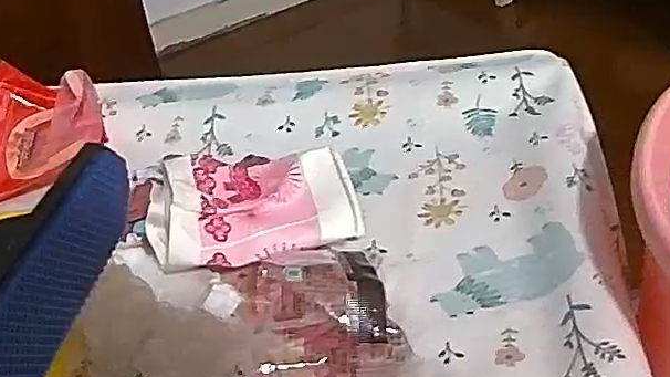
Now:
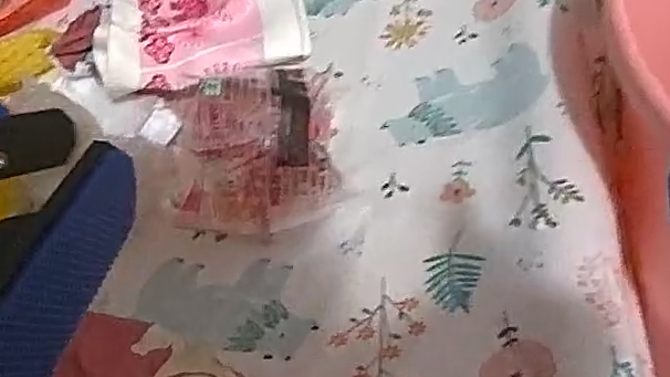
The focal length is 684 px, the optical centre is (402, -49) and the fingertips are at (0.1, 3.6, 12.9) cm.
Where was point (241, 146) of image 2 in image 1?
[316, 325]
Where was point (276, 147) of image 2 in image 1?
[356, 329]
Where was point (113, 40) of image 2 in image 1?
[175, 219]
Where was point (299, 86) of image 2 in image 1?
[367, 270]
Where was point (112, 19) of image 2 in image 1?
[173, 199]
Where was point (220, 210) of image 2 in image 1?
out of view
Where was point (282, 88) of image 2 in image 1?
[355, 274]
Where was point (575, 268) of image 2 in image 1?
out of view
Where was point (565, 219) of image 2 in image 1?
[611, 375]
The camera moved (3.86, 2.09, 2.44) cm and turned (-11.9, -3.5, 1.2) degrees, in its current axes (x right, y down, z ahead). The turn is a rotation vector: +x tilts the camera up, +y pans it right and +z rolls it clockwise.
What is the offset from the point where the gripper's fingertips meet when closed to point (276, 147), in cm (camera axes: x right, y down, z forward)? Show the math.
In image 1: (356, 329)
Lens distortion: large, but it mostly cancels out here
Without the rotation = (356, 329) rotated by (11.9, 3.5, -1.2) degrees = (406, 160)
Shift in x = 406 − 276 = 130 px
Pixels from centre = 406 − 402 = 4 px
Depth = (focal length × move right − pixels from centre × move ahead) / shift = (684 × 3.86 − 4 × 2.44) / 130 = (2640.24 − 9.76) / 130 = 2630.48 / 130 = 20.2 cm
Right of the camera ≈ -3.9 cm
Down from the camera ≈ 6.1 cm
From the fingertips = (right, down, depth) − fingertips = (-3.9, 6.1, 20.2) − (0.1, 3.6, 12.9) = (-4.0, 2.5, 7.3) cm
Would the fingertips close on that exact spot? no
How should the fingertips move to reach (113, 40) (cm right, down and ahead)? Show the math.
In image 1: (175, 219)
Lens distortion: large, but it mostly cancels out here
Without the rotation = (175, 219) rotated by (11.9, 3.5, -1.2) degrees = (236, 66)
Shift in x = 236 − 113 = 123 px
Pixels from centre = 236 − 402 = -166 px
Depth = (focal length × move right − pixels from centre × move ahead) / shift = (684 × 3.86 − (-166) × 2.44) / 123 = (2640.24 − (-405.04)) / 123 = 3045.28 / 123 = 24.8 cm
Right of the camera ≈ -11.2 cm
Down from the camera ≈ 3.5 cm
From the fingertips = (right, down, depth) − fingertips = (-11.2, 3.5, 24.8) − (0.1, 3.6, 12.9) = (-11.3, -0.1, 11.9) cm
Would the fingertips close on that exact spot? no
